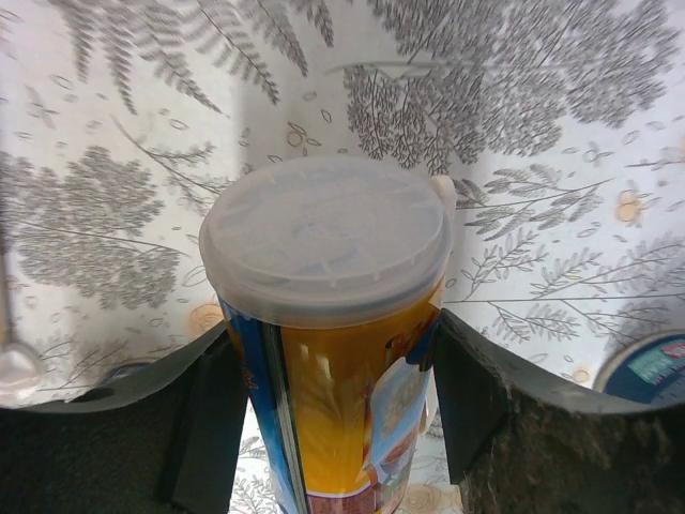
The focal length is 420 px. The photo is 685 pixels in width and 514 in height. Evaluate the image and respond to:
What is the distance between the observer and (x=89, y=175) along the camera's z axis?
0.218 m

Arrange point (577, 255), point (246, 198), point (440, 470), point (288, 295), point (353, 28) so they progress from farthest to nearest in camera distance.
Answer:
point (440, 470) → point (577, 255) → point (353, 28) → point (246, 198) → point (288, 295)

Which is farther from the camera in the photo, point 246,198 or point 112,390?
point 246,198

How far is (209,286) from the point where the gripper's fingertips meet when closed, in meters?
0.114

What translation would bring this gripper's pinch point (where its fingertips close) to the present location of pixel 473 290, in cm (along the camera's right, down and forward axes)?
(7.1, -0.3, 8.1)

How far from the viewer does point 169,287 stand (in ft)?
0.771

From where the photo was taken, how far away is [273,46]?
0.648ft

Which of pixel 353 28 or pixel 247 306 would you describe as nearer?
pixel 247 306

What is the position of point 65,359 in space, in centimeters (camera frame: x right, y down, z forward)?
(-17.0, 5.9, 25.1)

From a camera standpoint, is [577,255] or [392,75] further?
[577,255]

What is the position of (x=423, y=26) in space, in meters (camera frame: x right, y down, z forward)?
(0.036, -0.110, 0.193)

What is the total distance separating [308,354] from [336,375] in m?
0.011

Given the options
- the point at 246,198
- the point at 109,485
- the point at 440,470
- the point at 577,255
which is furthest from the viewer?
the point at 440,470

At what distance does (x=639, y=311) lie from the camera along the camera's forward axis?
0.232 meters

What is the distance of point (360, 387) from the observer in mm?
114

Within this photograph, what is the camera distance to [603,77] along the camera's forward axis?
0.197 meters

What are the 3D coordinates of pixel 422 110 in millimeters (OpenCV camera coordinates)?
(37, -74, 204)

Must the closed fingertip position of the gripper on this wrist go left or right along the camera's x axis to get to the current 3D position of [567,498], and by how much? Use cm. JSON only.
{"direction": "right", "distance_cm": 3.2}

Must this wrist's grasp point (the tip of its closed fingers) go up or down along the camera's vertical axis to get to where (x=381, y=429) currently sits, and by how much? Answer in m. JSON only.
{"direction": "down", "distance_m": 0.034}

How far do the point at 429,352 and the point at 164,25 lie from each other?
0.627 ft

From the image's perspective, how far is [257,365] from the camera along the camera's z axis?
0.363 ft

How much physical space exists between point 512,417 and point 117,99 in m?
0.224

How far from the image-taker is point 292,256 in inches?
3.87

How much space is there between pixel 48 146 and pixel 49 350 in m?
0.121

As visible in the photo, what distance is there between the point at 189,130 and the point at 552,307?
216 mm

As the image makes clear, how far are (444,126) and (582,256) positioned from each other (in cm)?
10.2

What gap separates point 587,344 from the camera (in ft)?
0.781
